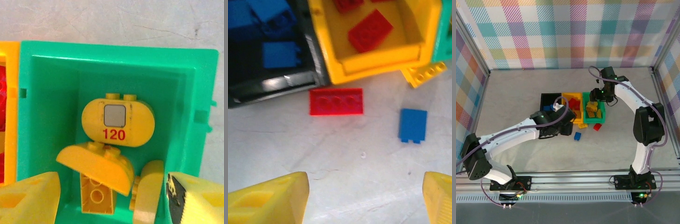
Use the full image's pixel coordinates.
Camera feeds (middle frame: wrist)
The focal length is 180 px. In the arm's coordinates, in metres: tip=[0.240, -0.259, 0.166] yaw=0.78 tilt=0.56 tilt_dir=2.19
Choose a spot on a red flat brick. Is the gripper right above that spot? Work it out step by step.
Red flat brick: at (336, 101)
Going straight down, the gripper lands at: (353, 151)
Error right in the image ≈ -0.021 m
Error up in the image ≈ 0.060 m
Image right, in the arm's axes = (cos(yaw), sin(yaw)) = (cos(0.78), sin(0.78)) = (0.711, 0.703)
Image up, in the arm's axes = (-sin(yaw), cos(yaw)) = (-0.703, 0.711)
Move = error right × image right + error up × image up = -0.021 × (0.711, 0.703) + 0.060 × (-0.703, 0.711) = (-0.057, 0.028) m
New position = tip + move = (0.240, -0.259) + (-0.057, 0.028) = (0.183, -0.231) m
Length of the move = √((-0.057)² + 0.028²) = 0.064 m
Lined up (within 0.02 m)? 0.064 ≥ 0.02, so no
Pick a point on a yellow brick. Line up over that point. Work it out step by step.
Yellow brick: at (424, 73)
Going straight down, the gripper lands at: (353, 151)
Error right in the image ≈ 0.087 m
Error up in the image ≈ 0.097 m
Image right, in the arm's axes = (cos(yaw), sin(yaw)) = (cos(0.78), sin(0.78)) = (0.711, 0.703)
Image up, in the arm's axes = (-sin(yaw), cos(yaw)) = (-0.703, 0.711)
Move = error right × image right + error up × image up = 0.087 × (0.711, 0.703) + 0.097 × (-0.703, 0.711) = (-0.006, 0.130) m
New position = tip + move = (0.240, -0.259) + (-0.006, 0.130) = (0.234, -0.129) m
Length of the move = √((-0.006)² + 0.130²) = 0.130 m
Lined up already (within 0.02 m)? 0.130 ≥ 0.02, so no
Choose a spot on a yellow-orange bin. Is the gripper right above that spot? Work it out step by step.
Yellow-orange bin: at (376, 63)
Going straight down, the gripper lands at: (353, 151)
Error right in the image ≈ 0.024 m
Error up in the image ≈ 0.101 m
Image right, in the arm's axes = (cos(yaw), sin(yaw)) = (cos(0.78), sin(0.78)) = (0.711, 0.703)
Image up, in the arm's axes = (-sin(yaw), cos(yaw)) = (-0.703, 0.711)
Move = error right × image right + error up × image up = 0.024 × (0.711, 0.703) + 0.101 × (-0.703, 0.711) = (-0.054, 0.089) m
New position = tip + move = (0.240, -0.259) + (-0.054, 0.089) = (0.186, -0.170) m
Length of the move = √((-0.054)² + 0.089²) = 0.104 m
Lined up (within 0.02 m)? 0.104 ≥ 0.02, so no
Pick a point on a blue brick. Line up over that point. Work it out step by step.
Blue brick: at (412, 125)
Going straight down, the gripper lands at: (353, 151)
Error right in the image ≈ 0.073 m
Error up in the image ≈ 0.032 m
Image right, in the arm's axes = (cos(yaw), sin(yaw)) = (cos(0.78), sin(0.78)) = (0.711, 0.703)
Image up, in the arm's axes = (-sin(yaw), cos(yaw)) = (-0.703, 0.711)
Move = error right × image right + error up × image up = 0.073 × (0.711, 0.703) + 0.032 × (-0.703, 0.711) = (0.029, 0.074) m
New position = tip + move = (0.240, -0.259) + (0.029, 0.074) = (0.269, -0.185) m
Length of the move = √(0.029² + 0.074²) = 0.079 m
Lined up already (within 0.02 m)? 0.079 ≥ 0.02, so no
